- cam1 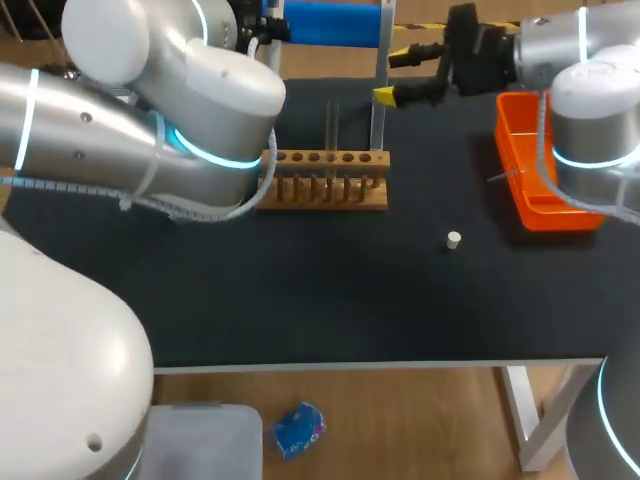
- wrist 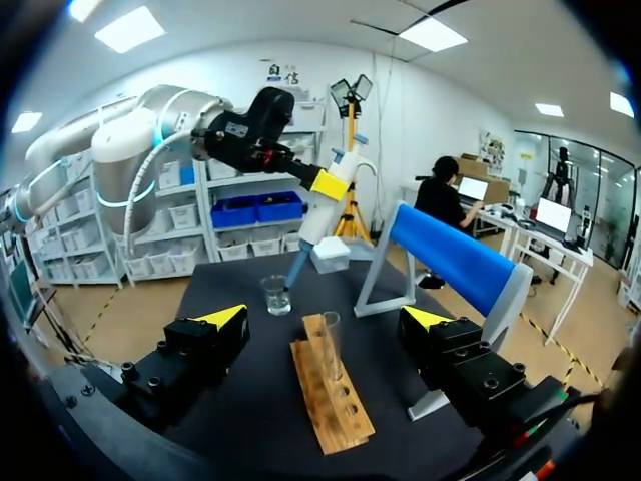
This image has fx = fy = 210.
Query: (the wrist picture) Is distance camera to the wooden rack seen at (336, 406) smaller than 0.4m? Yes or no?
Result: yes
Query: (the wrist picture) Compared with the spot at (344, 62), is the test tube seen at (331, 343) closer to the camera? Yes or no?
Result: yes
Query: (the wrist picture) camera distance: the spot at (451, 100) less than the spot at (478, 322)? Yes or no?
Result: no
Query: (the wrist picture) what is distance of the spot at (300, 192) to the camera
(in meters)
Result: About 2.44m.
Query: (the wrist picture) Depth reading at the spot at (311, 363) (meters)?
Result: I'd say 0.33m.
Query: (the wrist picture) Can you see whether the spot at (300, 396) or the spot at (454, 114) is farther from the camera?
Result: I think the spot at (454, 114).
